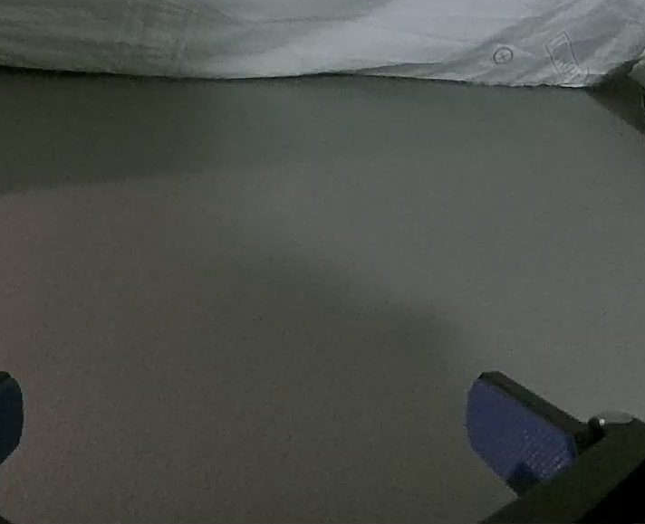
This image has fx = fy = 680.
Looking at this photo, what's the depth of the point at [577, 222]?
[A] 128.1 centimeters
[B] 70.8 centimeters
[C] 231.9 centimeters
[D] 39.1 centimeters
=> B
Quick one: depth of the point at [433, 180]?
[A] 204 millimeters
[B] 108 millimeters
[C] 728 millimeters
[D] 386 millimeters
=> C
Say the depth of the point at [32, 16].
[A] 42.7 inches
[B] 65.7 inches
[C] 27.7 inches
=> C
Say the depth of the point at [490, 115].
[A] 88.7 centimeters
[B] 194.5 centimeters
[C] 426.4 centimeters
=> A
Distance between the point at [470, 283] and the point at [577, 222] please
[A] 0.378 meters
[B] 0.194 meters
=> B
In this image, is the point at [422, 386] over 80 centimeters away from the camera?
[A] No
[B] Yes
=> A
